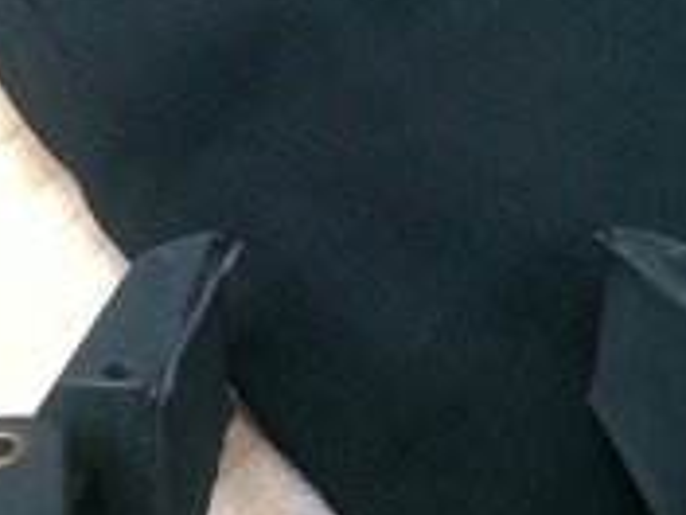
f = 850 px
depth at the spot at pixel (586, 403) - 9.8 centimeters.
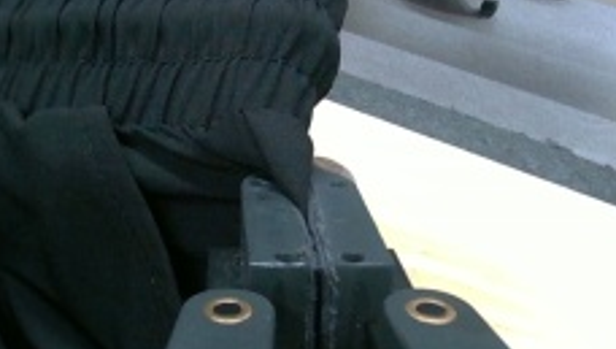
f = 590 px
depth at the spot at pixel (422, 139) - 40.9 centimeters.
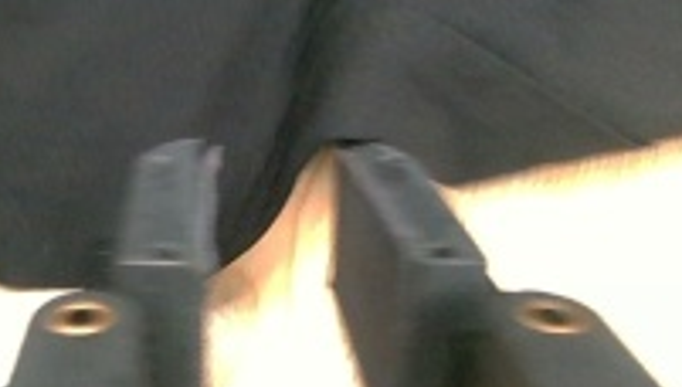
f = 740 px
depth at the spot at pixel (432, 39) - 17.2 centimeters.
